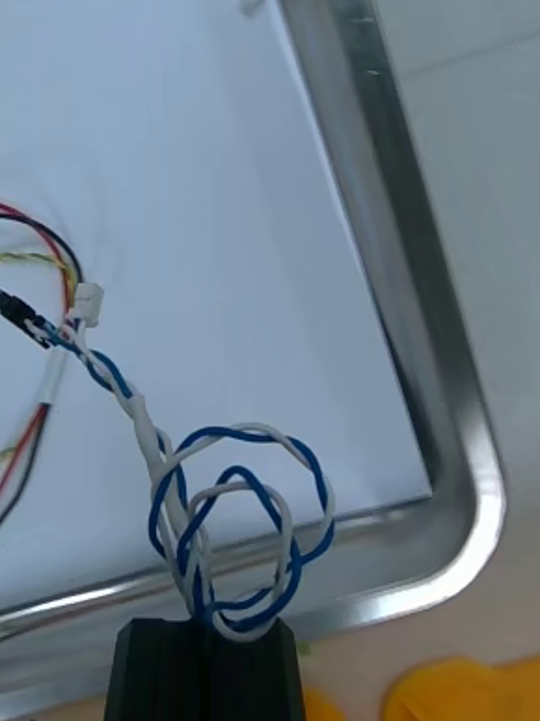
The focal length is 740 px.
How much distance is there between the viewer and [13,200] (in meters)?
0.24

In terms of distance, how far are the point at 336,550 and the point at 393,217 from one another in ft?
0.40

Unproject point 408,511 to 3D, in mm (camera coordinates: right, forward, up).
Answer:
(48, 271, -52)

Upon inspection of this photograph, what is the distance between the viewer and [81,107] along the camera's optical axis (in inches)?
9.24

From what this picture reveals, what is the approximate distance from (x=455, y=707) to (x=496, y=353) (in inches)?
4.95

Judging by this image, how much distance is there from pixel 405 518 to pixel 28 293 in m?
0.15

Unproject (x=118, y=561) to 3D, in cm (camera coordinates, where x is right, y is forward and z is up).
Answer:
(-5.6, 27.7, -7.4)

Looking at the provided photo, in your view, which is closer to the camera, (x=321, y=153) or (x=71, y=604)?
(x=321, y=153)

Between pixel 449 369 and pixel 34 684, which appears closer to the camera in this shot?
pixel 449 369

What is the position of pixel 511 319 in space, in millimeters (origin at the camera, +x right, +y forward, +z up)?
(84, 265, 15)

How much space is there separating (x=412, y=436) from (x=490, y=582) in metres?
0.07

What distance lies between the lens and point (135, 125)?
0.777ft

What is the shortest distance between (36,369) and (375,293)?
0.12m

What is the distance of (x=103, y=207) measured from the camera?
24.3cm

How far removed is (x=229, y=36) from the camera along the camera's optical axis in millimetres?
231

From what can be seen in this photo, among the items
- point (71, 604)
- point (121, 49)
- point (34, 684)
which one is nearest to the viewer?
point (121, 49)

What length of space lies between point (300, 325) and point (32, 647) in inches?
5.96

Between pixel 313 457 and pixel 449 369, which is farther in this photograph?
pixel 313 457

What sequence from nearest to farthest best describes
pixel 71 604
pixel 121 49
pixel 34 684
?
pixel 121 49 → pixel 34 684 → pixel 71 604

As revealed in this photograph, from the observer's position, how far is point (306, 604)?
25.6cm

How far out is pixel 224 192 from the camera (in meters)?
0.24

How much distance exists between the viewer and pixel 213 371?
0.852ft

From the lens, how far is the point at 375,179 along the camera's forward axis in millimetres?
224
